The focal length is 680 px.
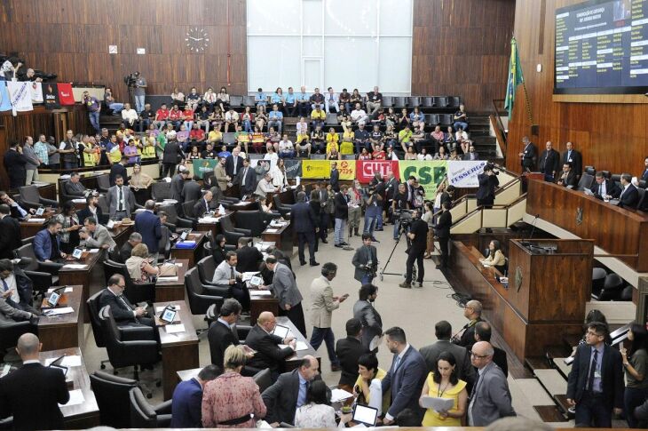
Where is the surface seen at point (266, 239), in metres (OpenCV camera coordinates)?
(-1.07, 0.45, 12.72)

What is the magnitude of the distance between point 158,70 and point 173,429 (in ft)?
72.4

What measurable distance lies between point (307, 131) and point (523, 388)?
15.0 meters

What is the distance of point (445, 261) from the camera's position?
13.2m

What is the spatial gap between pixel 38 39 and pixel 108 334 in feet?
65.0

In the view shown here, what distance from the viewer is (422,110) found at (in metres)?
23.4

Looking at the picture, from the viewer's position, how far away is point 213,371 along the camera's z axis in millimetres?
4965

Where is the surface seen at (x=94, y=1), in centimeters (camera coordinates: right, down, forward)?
(-806, -751, 2380)

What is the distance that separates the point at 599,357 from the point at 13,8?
23740mm

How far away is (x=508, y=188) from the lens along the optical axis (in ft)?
53.5

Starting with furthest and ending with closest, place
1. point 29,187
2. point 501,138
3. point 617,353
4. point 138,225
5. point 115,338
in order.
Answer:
point 501,138
point 29,187
point 138,225
point 115,338
point 617,353

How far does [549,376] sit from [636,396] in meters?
1.79

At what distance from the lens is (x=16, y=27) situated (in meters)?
23.8

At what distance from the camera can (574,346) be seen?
809cm

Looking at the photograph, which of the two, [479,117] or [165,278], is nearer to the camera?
[165,278]

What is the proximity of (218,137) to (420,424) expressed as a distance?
16304mm

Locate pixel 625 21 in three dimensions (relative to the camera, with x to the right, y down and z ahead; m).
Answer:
(5.04, -3.24, 11.34)

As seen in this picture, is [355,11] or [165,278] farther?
[355,11]

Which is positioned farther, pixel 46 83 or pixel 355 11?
pixel 355 11

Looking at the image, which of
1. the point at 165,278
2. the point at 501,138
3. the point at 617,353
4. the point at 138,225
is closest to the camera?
the point at 617,353

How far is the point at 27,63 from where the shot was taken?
24.0 m

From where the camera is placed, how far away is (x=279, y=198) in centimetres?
1599

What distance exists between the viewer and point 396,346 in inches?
213
